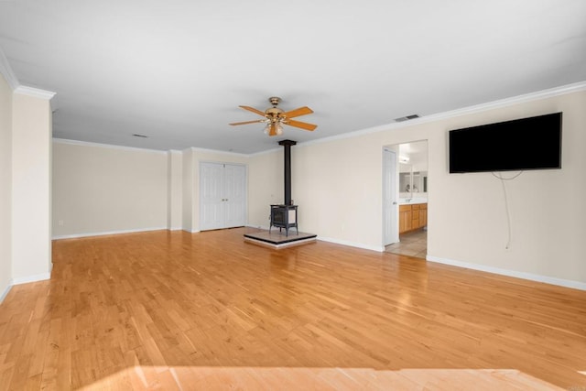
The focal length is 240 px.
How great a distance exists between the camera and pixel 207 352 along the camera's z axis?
177cm

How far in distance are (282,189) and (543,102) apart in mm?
5406

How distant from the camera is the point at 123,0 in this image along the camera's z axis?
65.2 inches

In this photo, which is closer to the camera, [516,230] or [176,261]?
[516,230]

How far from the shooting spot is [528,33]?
6.58ft

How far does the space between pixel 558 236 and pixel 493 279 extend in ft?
3.08

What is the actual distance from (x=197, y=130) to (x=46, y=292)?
11.6 feet

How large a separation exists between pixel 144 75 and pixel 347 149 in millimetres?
3964

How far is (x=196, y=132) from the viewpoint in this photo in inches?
207

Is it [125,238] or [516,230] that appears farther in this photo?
[125,238]

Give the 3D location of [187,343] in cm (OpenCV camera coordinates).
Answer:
(-83, 117, 187)

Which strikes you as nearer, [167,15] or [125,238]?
[167,15]

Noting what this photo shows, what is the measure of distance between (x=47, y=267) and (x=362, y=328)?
4.16 meters

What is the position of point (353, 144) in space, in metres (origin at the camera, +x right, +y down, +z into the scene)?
(1.35, -1.13, 5.27)

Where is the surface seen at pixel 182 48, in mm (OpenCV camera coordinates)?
(-1023, -1367, 2209)

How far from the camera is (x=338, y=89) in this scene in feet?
10.1

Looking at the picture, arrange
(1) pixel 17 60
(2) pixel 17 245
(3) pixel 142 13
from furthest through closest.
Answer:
(2) pixel 17 245 → (1) pixel 17 60 → (3) pixel 142 13

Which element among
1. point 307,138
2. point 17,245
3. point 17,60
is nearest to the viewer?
point 17,60

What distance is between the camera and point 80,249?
16.1 ft

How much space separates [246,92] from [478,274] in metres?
4.18

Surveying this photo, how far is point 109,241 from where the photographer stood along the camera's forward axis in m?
5.73

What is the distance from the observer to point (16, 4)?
1.69 metres

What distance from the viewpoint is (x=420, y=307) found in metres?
2.49
